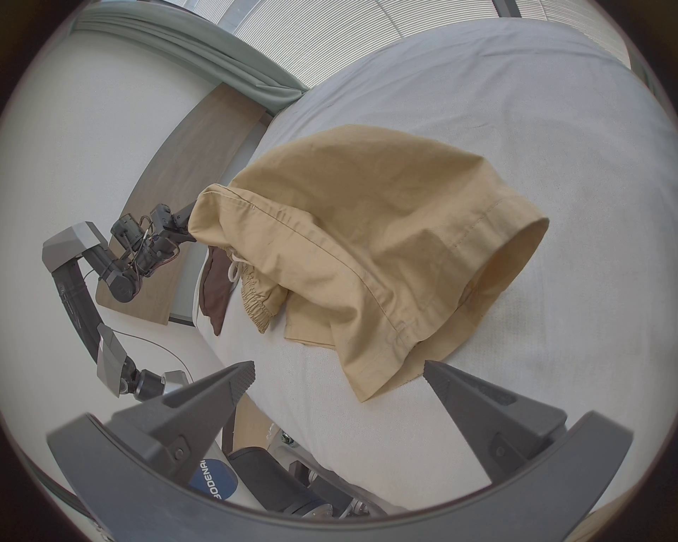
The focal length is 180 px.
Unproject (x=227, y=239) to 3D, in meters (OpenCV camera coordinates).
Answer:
(-0.166, -0.048, 0.245)

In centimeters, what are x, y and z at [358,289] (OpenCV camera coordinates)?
(1.7, 1.6, 16.2)

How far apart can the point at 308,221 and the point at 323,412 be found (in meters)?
0.226

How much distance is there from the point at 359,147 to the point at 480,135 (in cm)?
17.1

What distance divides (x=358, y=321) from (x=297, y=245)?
0.103 metres

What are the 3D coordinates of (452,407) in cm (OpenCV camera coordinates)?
(5.1, 6.1, 6.2)

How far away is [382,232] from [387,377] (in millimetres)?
134

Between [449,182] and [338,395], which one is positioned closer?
[449,182]

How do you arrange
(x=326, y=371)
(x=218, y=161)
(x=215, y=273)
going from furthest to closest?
1. (x=218, y=161)
2. (x=215, y=273)
3. (x=326, y=371)

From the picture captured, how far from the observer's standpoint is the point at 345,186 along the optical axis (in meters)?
0.174

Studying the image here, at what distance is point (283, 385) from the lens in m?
0.239

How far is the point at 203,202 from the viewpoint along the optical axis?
245mm

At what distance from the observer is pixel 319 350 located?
219 millimetres

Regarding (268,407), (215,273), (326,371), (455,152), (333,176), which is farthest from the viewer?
(215,273)

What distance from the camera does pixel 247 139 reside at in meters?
0.948

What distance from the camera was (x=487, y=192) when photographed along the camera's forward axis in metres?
0.083

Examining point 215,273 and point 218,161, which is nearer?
point 215,273

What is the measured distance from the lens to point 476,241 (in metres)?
0.087

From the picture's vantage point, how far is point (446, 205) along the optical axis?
4.19 inches

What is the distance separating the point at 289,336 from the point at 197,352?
657 millimetres

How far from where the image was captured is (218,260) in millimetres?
498

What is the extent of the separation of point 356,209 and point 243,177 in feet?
0.621
